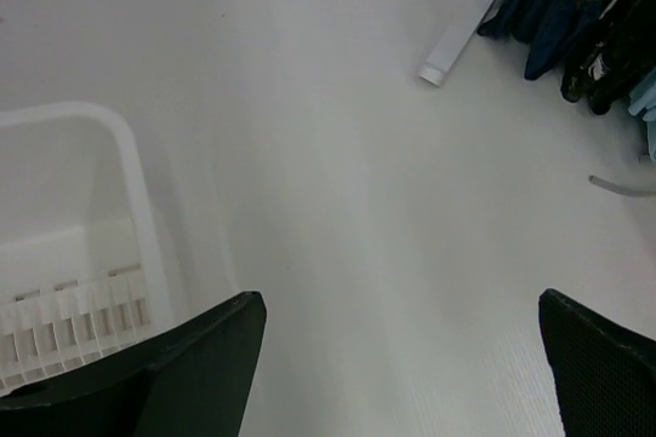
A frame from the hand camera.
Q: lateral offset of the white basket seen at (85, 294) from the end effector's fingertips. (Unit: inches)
10.9 in to the left.
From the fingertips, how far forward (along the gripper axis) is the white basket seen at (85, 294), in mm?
Around 147 mm.
